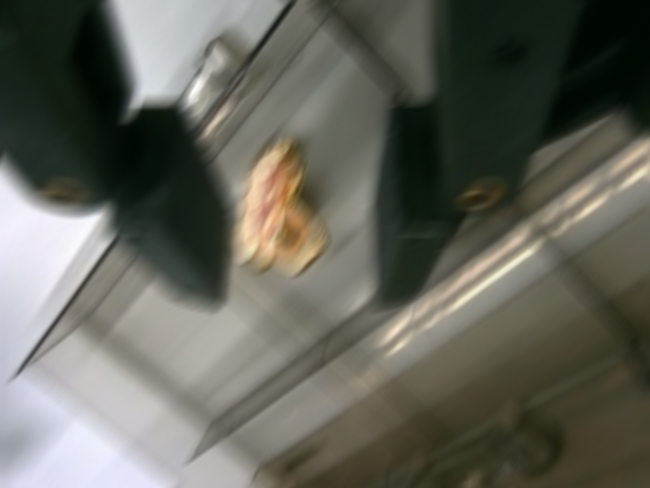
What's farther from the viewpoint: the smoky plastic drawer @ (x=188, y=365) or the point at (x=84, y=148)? smoky plastic drawer @ (x=188, y=365)
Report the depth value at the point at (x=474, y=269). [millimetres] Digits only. 134
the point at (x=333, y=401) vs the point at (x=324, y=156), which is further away point at (x=333, y=401)
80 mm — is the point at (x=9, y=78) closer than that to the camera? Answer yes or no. Yes
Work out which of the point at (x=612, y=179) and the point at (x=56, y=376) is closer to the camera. point at (x=612, y=179)
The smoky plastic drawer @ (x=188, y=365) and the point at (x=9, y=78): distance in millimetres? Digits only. 144
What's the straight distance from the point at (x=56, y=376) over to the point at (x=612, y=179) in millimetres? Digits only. 219
